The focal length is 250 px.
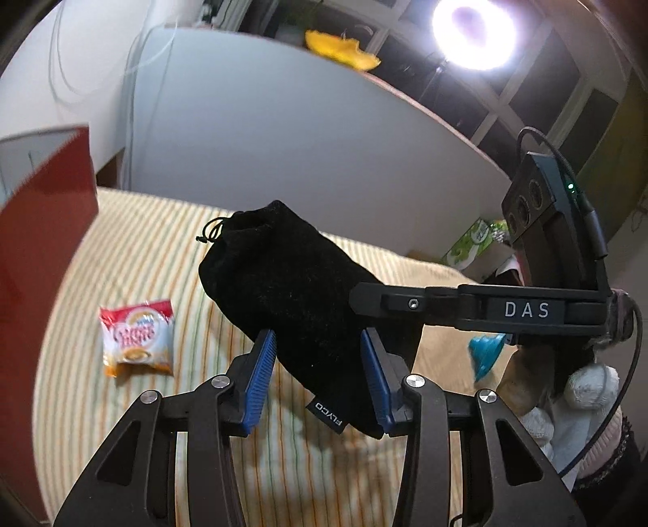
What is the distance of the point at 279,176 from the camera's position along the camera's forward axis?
0.59m

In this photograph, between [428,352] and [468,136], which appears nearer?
[428,352]

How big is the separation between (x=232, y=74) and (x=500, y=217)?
3.245 feet

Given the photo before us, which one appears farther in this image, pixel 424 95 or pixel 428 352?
pixel 424 95

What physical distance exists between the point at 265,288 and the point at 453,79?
1.56 m

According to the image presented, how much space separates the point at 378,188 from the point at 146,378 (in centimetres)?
66.9

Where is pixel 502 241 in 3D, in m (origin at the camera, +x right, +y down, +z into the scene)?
(0.648, -0.099, 0.708)

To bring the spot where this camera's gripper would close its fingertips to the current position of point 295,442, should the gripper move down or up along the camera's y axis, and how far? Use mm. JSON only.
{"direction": "down", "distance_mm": 83}

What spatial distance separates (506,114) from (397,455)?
1.89 metres

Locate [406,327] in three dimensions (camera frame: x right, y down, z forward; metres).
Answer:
(0.053, 0.035, 0.143)

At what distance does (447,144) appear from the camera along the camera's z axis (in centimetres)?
55.2

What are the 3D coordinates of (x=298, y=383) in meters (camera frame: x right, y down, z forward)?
(-0.016, 0.084, 0.171)

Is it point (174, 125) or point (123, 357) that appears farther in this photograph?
point (174, 125)

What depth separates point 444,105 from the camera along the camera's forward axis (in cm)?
108.2

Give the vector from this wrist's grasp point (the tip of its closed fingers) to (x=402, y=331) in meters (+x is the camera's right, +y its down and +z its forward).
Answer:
(0.051, 0.003, 0.012)

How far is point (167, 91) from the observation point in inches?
14.56

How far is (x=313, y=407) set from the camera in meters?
0.12

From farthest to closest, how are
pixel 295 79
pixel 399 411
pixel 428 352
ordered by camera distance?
pixel 295 79 → pixel 428 352 → pixel 399 411

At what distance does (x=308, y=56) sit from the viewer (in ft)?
1.23

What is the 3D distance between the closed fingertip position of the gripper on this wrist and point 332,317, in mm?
12

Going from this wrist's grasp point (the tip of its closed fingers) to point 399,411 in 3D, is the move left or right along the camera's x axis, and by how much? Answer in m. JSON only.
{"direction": "right", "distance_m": 0.025}

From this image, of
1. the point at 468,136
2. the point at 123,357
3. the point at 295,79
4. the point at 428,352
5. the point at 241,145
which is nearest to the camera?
the point at 123,357

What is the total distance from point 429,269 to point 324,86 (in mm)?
431

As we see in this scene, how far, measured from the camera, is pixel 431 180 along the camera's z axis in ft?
2.10

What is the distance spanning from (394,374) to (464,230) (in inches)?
35.98

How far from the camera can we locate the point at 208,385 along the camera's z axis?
71 millimetres

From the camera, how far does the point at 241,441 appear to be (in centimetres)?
12.8
